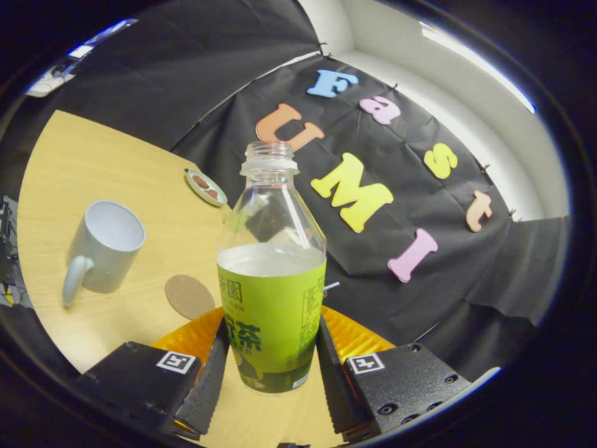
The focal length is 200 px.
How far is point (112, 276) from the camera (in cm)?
17.3
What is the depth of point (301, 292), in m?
0.093
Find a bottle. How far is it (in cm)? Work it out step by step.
Position in the image: (271, 244)
Edges: (217, 267), (324, 267)
Size in pixels = 324 - 217 = 107 px
Physical size: about 5.5 cm
Distance from the camera = focal length * physical size / size in pixels = 200 * 5.5 / 107 = 10.3 cm
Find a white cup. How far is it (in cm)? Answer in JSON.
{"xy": [105, 218], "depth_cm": 17.6}
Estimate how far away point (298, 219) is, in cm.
10.2
